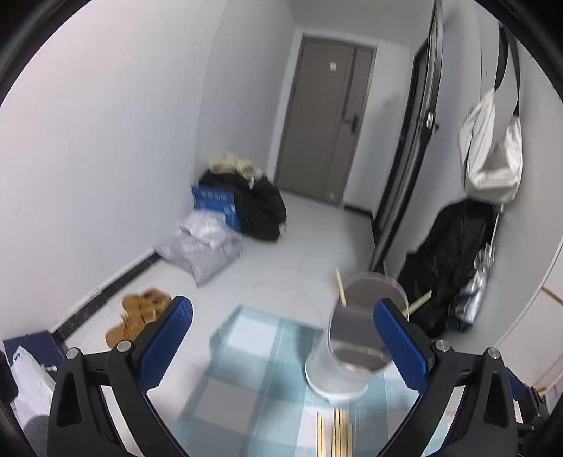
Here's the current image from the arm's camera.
Operator: Could you estimate how far the surface at x=230, y=339 is from the camera in cm?
Robot: Around 34.3 cm.
Operator: How much distance separates the camera from the surface at x=181, y=104 in cm?
Robot: Around 85.7 cm.
Operator: So which is further, the surface at x=336, y=75 or the surface at x=414, y=107?
Robot: The surface at x=336, y=75.
Operator: Work out whether the surface at x=335, y=289 or the surface at x=106, y=147 is the more distant one.
Robot: The surface at x=335, y=289.
Operator: Tell me the distance from the camera to the surface at x=307, y=204. Answer in cm.
Robot: Around 236.8 cm.
Operator: Measure the surface at x=230, y=339 to the surface at x=307, y=204, straight line. Answer in cm.
Robot: Around 213.4 cm.
Operator: What's the length of the vector from the surface at x=336, y=75 to the surface at x=106, y=147 in cm?
Robot: Around 232.7 cm.
